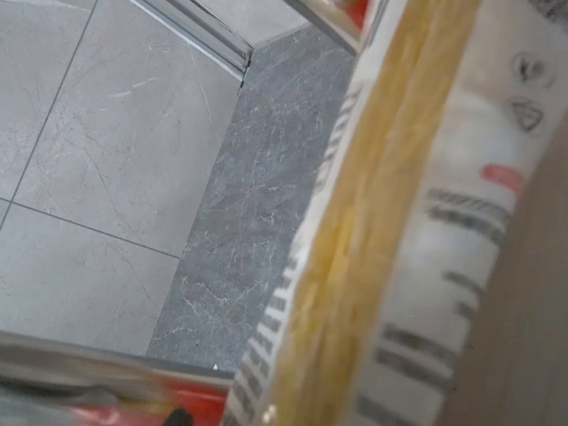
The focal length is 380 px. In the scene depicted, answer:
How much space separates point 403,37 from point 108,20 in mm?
478

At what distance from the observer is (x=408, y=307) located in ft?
0.239

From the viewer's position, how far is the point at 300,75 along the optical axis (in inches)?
14.94

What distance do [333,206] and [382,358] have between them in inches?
1.20

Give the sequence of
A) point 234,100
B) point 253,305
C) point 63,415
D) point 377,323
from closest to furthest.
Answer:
point 377,323 < point 63,415 < point 253,305 < point 234,100

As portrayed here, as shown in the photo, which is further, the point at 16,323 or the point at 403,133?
the point at 16,323

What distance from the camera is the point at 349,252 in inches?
3.05

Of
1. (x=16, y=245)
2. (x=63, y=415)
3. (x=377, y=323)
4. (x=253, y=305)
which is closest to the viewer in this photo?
(x=377, y=323)

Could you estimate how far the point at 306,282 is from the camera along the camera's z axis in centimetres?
8.0

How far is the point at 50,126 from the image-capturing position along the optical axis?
1.441 feet

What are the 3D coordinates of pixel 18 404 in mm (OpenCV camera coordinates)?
(-71, 48, 102)

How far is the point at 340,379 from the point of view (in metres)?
0.071

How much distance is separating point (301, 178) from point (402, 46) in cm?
23.5

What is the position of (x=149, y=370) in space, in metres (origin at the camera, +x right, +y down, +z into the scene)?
(-0.044, 0.048, 0.125)

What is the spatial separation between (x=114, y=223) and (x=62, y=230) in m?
0.059

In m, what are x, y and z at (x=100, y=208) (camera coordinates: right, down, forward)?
(-0.231, -0.005, 0.478)

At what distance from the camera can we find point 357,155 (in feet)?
0.279

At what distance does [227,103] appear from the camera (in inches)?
22.04

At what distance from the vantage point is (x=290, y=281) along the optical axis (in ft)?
0.280

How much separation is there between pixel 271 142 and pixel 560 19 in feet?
1.000

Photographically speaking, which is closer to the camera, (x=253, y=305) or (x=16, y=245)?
(x=253, y=305)

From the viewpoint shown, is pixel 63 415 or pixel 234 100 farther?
pixel 234 100

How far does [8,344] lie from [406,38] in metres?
0.125
